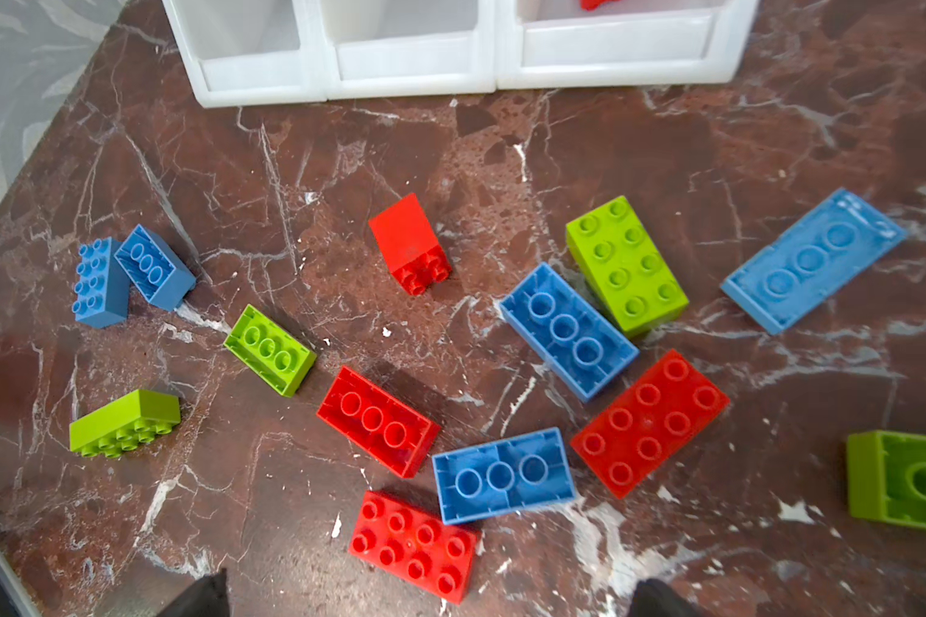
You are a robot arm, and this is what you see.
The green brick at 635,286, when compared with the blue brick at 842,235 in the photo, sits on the left.
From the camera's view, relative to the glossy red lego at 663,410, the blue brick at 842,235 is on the right.
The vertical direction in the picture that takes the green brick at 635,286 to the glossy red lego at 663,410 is down.
